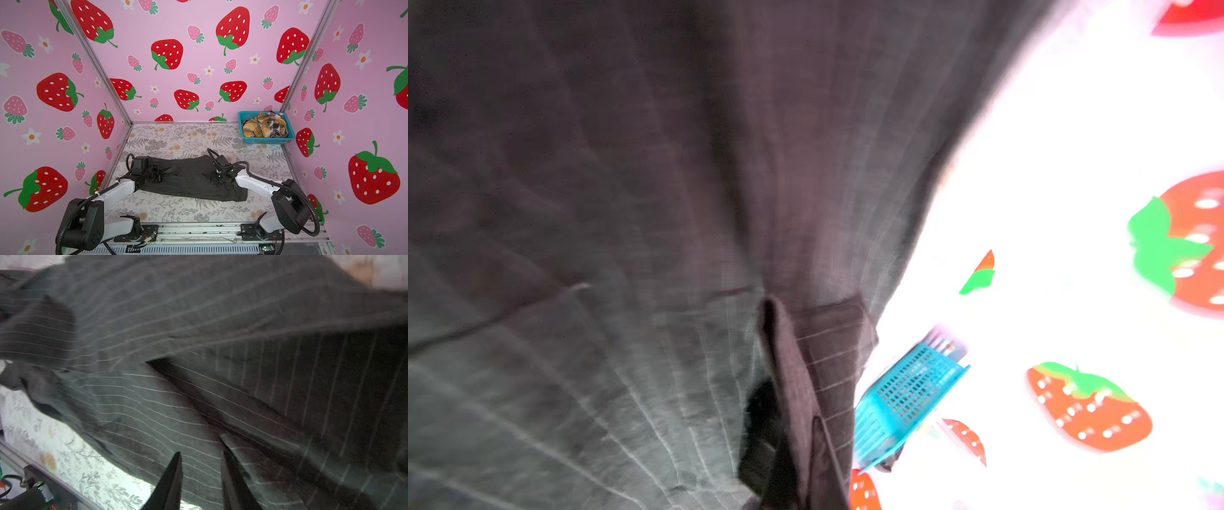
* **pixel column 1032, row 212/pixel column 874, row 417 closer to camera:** Pixel column 1032, row 212
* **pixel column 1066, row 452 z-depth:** 0.571 m
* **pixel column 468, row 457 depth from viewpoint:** 0.058 m
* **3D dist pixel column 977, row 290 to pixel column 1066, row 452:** 0.353 m
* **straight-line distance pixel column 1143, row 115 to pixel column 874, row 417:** 0.570 m
